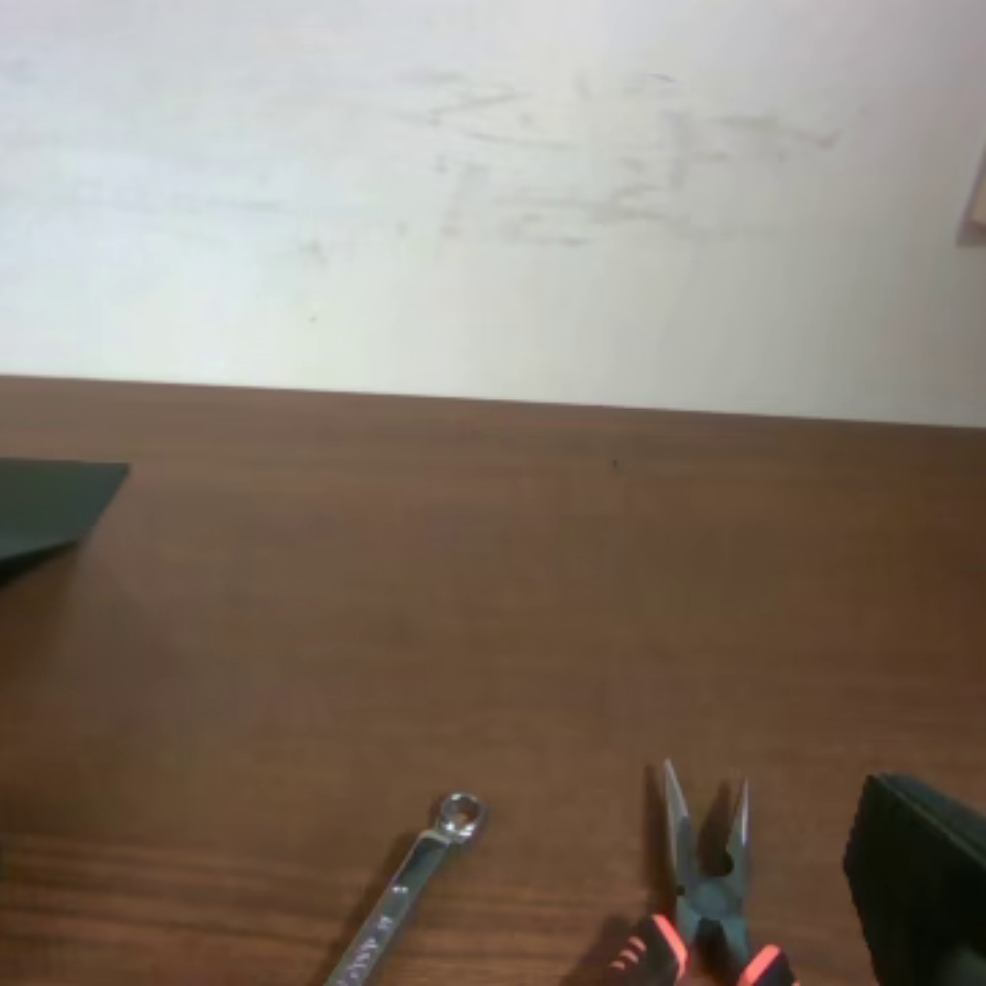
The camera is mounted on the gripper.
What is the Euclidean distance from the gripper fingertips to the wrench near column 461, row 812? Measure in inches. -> 9.1
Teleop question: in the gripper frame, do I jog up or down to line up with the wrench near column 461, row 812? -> down
